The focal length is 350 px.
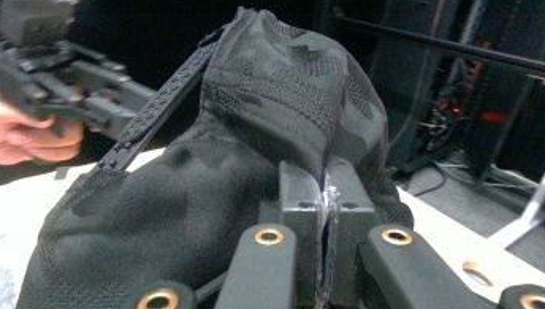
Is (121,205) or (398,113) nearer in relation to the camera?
(121,205)

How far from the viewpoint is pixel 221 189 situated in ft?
0.343

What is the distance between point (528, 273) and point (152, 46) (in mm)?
1106

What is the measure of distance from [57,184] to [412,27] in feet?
4.782

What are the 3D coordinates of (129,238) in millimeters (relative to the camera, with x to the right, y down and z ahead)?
(-39, 23, 93)

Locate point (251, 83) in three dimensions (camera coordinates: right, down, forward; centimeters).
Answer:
(-0.7, -2.5, 12.2)

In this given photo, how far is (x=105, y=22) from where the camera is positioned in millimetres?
986

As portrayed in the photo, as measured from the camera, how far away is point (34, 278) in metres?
0.087

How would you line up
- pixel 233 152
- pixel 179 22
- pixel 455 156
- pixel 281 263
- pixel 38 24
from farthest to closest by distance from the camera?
1. pixel 455 156
2. pixel 179 22
3. pixel 38 24
4. pixel 233 152
5. pixel 281 263

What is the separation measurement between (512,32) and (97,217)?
2.170 m

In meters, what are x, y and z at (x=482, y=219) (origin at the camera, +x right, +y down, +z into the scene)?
(1.019, 0.315, 1.632)

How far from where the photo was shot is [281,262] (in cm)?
6.4

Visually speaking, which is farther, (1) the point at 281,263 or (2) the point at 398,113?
(2) the point at 398,113

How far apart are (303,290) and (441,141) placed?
219.2 cm

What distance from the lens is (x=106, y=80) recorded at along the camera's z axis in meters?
0.300

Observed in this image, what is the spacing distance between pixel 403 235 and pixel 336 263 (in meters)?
0.018

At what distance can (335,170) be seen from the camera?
0.105m

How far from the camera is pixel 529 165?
1.867 m

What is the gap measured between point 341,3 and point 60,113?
1538mm

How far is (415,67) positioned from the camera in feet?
5.066

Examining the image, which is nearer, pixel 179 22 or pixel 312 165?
pixel 312 165

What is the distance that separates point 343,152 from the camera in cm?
13.0

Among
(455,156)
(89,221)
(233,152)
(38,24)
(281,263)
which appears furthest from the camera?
(455,156)
